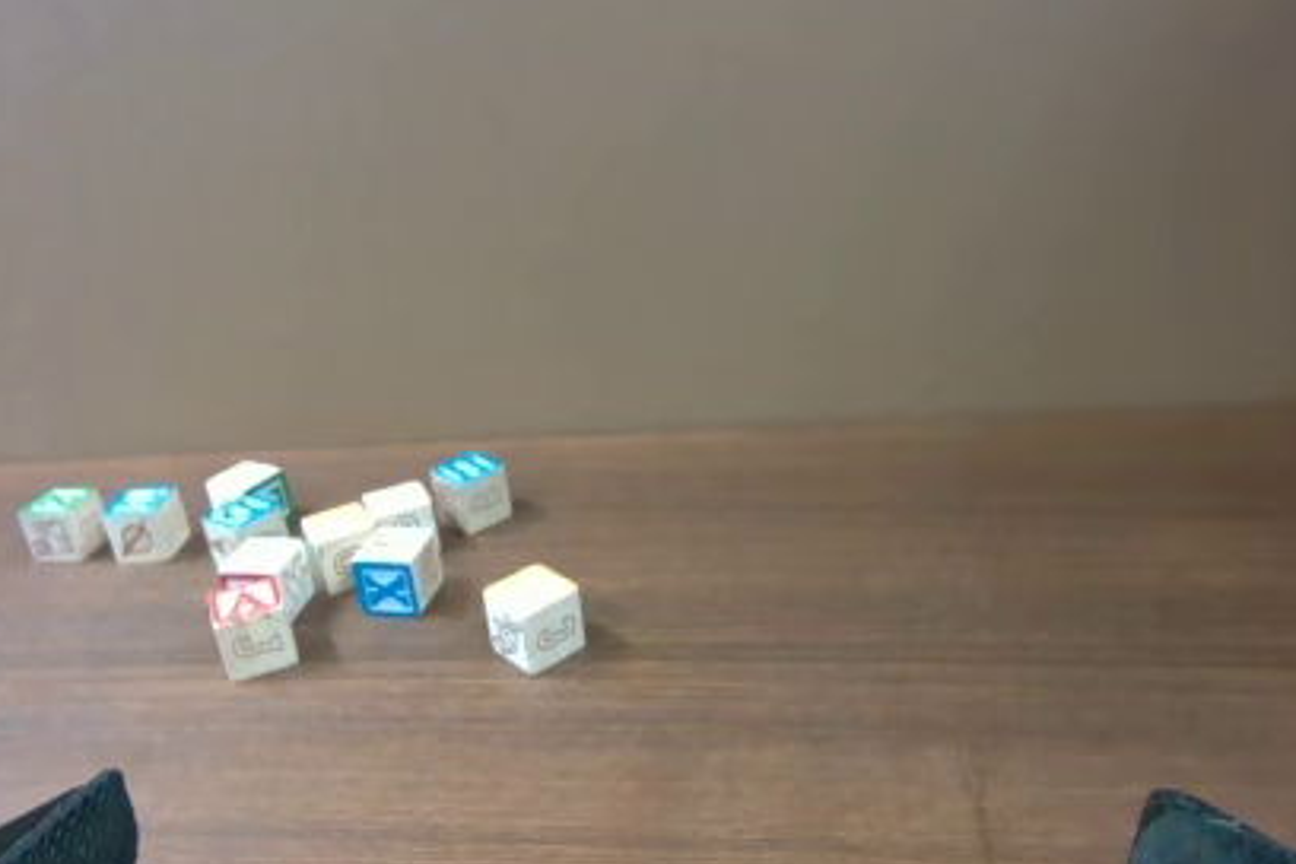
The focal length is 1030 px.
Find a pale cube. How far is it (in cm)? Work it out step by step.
Pixel: (249, 611)
Endpoints: (241, 583), (263, 672)
Size in pixels = sqrt((263 - 241)^2 + (672 - 583)^2) = 92 px
Real size: about 4.0 cm
Distance = focal length * real size / size in pixels = 1030 * 4.0 / 92 = 44.8 cm
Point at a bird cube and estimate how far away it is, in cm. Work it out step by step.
Pixel: (65, 513)
Endpoints: (20, 524), (100, 524)
Size in pixels = 100 - 20 = 80 px
Real size: about 4.1 cm
Distance = focal length * real size / size in pixels = 1030 * 4.1 / 80 = 52.8 cm
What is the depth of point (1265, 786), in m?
0.33
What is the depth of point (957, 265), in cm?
58.5
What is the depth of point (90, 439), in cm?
68.6
